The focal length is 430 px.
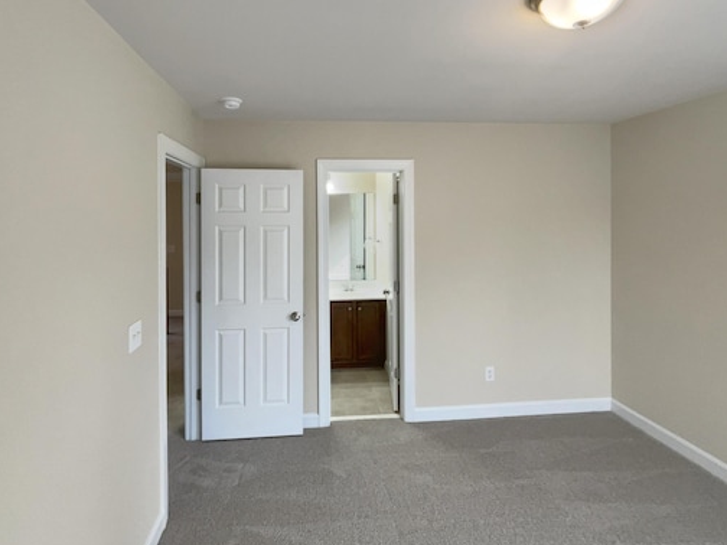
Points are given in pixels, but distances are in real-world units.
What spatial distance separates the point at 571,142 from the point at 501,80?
153 centimetres

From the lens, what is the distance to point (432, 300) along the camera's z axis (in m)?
3.47

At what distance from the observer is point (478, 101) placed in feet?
9.10

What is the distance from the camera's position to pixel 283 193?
3.06 metres

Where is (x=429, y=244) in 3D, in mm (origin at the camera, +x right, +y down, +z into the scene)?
(503, -229, 3434)

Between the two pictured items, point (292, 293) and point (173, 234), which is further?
point (173, 234)

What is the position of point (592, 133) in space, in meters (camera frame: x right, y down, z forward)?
(1.83, -1.13, 3.58)

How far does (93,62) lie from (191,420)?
2562 millimetres

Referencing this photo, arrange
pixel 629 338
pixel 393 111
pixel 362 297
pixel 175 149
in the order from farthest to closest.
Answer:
pixel 362 297 → pixel 629 338 → pixel 393 111 → pixel 175 149

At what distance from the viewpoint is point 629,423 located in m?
3.56

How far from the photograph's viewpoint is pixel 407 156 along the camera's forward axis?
3.35 m

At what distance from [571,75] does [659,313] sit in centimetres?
191

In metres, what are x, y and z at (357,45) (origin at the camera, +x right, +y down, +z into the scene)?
(-0.03, -0.97, 1.79)

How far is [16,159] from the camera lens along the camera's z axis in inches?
39.7

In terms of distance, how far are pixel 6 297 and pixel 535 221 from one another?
3.45 m

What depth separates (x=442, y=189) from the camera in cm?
342

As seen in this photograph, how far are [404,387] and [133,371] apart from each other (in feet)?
7.10

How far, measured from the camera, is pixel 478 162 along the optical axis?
3.45m

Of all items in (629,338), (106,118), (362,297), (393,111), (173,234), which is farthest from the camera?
(173,234)

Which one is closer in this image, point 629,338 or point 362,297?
point 629,338

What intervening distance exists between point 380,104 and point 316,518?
2462 millimetres

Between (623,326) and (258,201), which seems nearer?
(258,201)

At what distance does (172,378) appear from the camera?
176 inches
